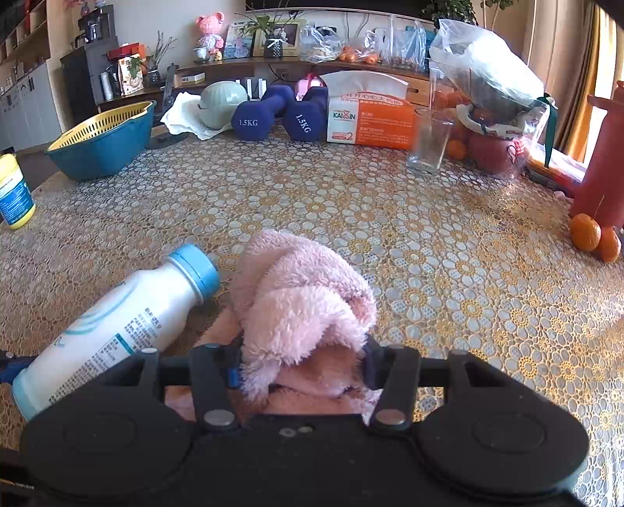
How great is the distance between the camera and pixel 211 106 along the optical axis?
400mm

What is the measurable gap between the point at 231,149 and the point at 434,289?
0.33 meters

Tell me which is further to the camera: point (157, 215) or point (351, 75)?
point (351, 75)

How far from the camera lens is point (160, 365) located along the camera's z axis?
77 millimetres

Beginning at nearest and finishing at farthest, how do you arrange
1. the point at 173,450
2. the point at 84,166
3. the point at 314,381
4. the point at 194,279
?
the point at 173,450 → the point at 314,381 → the point at 194,279 → the point at 84,166

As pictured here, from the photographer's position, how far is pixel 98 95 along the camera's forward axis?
1566 millimetres

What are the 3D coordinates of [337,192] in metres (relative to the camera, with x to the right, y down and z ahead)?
(0.033, -0.080, 0.306)

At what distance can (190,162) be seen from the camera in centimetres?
36.1

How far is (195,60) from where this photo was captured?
145.3cm

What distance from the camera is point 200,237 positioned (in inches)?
9.90

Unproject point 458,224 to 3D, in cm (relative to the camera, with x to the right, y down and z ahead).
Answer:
(15.9, -4.3, 27.4)

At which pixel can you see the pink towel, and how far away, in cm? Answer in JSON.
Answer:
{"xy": [302, 308], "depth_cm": 10.1}

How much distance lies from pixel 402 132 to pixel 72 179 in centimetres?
52.0

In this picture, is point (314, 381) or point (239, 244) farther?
point (239, 244)

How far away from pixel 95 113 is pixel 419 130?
2548 millimetres

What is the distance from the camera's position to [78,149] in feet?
0.92

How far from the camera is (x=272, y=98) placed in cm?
44.4

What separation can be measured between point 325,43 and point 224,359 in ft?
5.22
